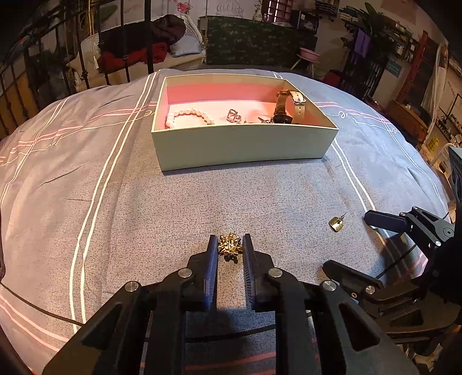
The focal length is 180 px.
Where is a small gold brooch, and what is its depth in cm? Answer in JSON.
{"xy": [229, 247], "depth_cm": 12.4}
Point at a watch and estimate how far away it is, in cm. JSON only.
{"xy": [289, 105], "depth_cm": 21.5}
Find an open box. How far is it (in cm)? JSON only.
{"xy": [242, 141], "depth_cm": 15.8}
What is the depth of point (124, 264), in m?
0.109
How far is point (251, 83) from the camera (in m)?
0.242
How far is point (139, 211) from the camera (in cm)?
13.8
